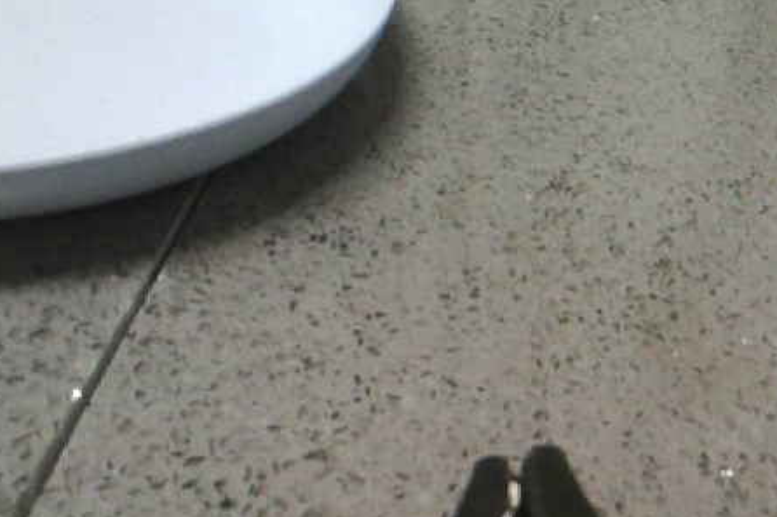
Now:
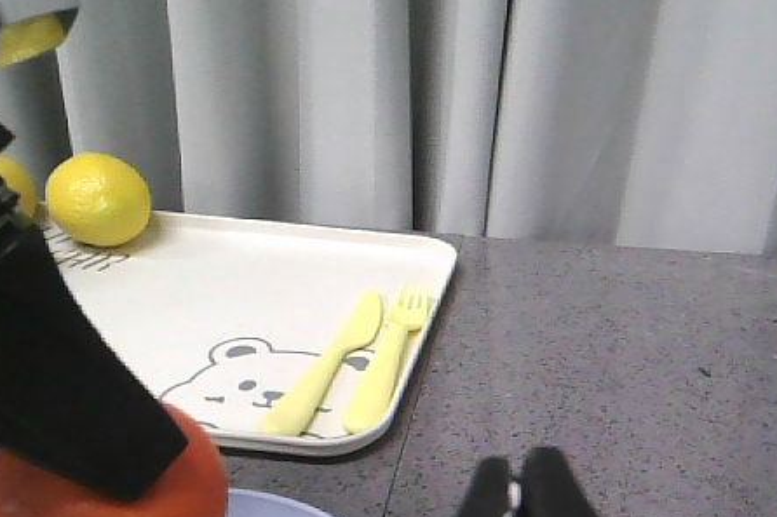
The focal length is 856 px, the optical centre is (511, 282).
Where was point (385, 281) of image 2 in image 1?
out of view
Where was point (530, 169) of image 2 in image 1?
out of view
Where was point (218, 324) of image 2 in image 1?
out of view
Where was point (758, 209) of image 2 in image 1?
out of view
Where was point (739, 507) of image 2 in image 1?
out of view
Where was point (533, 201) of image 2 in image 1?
out of view
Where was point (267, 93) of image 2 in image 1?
out of view
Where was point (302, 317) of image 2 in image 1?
out of view
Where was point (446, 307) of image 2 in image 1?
out of view
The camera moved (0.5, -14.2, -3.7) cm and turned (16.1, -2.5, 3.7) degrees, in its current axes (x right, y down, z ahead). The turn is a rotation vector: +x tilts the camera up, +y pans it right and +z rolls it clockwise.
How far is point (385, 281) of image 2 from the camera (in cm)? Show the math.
Match in image 1: out of view, so can't triangulate
Estimated depth ≈ 61.2 cm
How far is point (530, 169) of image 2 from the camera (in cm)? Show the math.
Match in image 1: out of view, so can't triangulate
Estimated depth ≈ 69.1 cm
